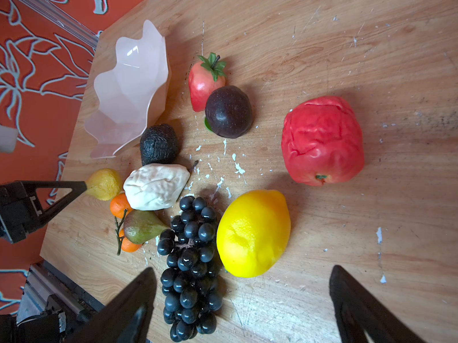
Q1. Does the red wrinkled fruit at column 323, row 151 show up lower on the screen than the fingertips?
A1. No

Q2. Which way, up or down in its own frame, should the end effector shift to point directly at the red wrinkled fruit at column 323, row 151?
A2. Up

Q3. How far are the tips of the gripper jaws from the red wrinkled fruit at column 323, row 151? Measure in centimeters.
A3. 9.8 cm

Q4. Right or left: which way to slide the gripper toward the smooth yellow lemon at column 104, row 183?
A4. Left

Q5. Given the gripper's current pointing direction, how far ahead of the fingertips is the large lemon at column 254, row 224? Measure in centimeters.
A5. 7.0 cm

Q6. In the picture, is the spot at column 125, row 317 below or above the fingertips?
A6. Below

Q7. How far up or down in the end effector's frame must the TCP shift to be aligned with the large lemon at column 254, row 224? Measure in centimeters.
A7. Down: 3.2 cm

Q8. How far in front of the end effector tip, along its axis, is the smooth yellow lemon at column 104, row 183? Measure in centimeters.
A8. 23.2 cm

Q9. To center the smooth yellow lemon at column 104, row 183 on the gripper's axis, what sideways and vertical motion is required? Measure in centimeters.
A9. Left: 25.4 cm, down: 9.1 cm

